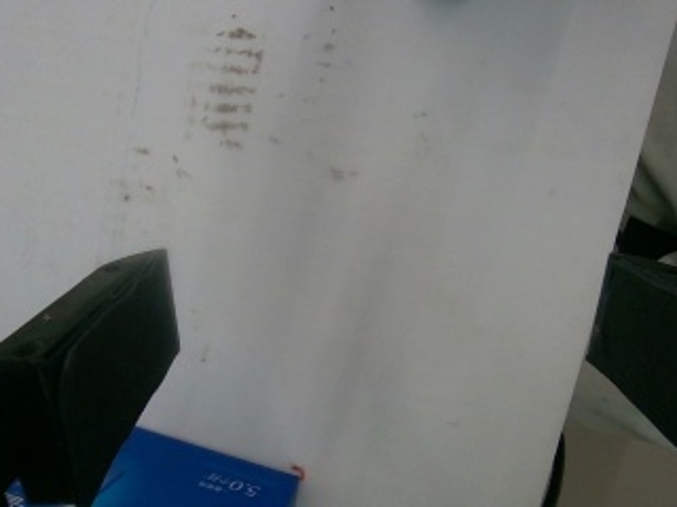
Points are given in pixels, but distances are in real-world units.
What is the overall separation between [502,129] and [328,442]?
0.702 ft

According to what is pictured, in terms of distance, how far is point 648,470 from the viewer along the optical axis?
801 millimetres

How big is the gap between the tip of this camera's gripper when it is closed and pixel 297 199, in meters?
0.173

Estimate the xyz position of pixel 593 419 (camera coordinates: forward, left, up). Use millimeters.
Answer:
(390, -218, -142)

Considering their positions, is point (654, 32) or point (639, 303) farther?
point (654, 32)

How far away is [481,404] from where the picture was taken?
0.272 m

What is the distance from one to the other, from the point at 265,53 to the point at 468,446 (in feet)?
0.872

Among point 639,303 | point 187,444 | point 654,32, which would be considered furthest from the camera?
point 187,444

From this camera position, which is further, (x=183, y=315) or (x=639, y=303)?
(x=183, y=315)

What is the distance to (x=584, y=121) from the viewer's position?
256mm

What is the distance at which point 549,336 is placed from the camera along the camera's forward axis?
0.265 meters

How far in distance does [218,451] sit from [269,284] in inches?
4.51

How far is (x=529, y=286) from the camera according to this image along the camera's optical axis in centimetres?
26.4

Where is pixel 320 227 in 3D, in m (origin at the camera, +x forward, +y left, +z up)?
(0.278, 0.011, 0.016)

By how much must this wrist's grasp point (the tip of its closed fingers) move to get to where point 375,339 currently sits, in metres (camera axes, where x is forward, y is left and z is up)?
(0.164, -0.013, -0.044)

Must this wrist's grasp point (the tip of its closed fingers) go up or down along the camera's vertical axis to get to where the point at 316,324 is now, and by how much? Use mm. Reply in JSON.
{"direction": "down", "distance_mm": 36}

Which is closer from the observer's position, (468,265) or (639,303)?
(639,303)

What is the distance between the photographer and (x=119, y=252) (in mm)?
296

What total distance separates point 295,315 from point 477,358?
0.111 m

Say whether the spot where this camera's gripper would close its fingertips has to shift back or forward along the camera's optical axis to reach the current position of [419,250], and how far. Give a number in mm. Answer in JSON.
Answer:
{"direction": "forward", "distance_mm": 157}

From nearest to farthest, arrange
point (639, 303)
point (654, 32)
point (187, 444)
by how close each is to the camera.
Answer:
point (639, 303)
point (654, 32)
point (187, 444)

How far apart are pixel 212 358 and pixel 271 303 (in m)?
0.053

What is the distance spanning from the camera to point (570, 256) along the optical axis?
26.1 cm

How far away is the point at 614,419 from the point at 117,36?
47.3cm

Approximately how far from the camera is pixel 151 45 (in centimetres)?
28.5

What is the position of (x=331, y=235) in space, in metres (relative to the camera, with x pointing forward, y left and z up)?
(0.277, 0.005, 0.011)

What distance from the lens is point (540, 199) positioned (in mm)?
261
